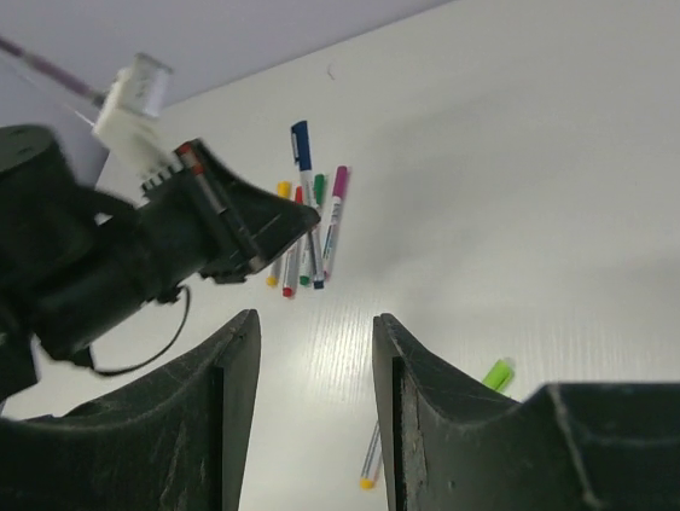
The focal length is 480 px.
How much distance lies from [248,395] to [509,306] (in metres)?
0.311

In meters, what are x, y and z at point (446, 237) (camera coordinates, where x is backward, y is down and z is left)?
(-0.457, -0.017, -0.102)

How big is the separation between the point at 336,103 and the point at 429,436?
0.606 m

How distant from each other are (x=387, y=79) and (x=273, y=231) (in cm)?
33.7

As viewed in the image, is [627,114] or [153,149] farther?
[627,114]

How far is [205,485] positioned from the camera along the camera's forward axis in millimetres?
93

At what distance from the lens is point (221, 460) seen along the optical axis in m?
0.105

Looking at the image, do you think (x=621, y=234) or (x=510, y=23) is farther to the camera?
(x=510, y=23)

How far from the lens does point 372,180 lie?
0.535 m

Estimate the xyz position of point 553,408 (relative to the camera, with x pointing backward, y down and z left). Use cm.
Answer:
(-3.7, 1.2, -1.7)

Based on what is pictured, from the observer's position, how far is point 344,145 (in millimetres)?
585

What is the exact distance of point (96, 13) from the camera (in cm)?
69.5

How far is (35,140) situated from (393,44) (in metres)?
0.508

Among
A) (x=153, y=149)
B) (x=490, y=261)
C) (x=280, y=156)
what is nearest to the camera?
(x=153, y=149)

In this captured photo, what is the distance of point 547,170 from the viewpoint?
43.8 centimetres

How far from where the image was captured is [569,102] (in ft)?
1.510

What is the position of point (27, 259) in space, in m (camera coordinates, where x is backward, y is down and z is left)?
(-0.233, 0.002, 0.156)

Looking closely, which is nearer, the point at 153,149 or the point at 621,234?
the point at 153,149

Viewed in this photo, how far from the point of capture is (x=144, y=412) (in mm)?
72

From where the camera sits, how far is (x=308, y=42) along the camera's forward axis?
69.9cm

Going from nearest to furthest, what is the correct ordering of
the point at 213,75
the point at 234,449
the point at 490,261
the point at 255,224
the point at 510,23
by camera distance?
the point at 234,449, the point at 255,224, the point at 490,261, the point at 510,23, the point at 213,75

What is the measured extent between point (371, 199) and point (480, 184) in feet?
0.386

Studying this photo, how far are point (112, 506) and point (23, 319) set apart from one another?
0.796ft
